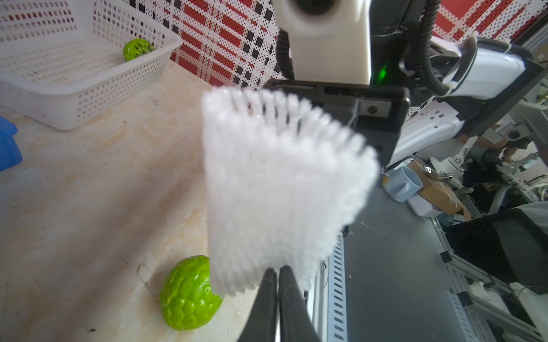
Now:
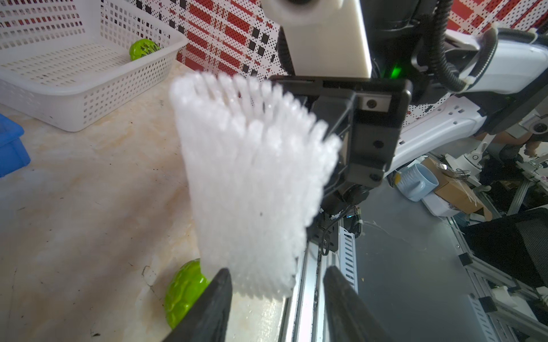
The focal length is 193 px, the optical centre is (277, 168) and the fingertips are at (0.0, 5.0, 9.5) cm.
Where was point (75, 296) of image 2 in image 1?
[70, 293]
